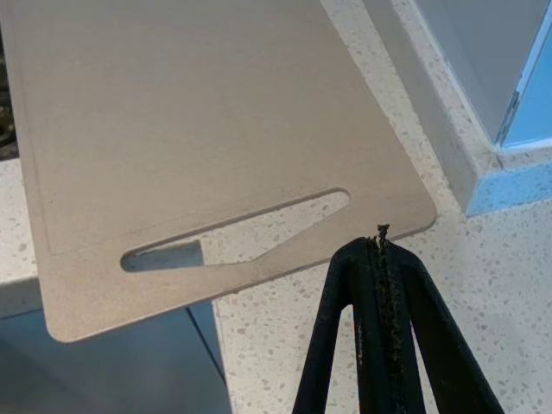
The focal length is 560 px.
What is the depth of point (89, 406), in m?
0.61
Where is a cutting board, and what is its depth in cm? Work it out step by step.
Location: (202, 119)
Opposite edges: (21, 155), (374, 99)
Apparent size = √((374 − 21)² + (155 − 99)²) = 357 px
Real size ≈ 25.4 cm
Depth = focal length × real size ÷ apparent size = 560 × 25.4 ÷ 357 = 39.8 cm
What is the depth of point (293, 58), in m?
0.42
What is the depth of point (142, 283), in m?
0.34
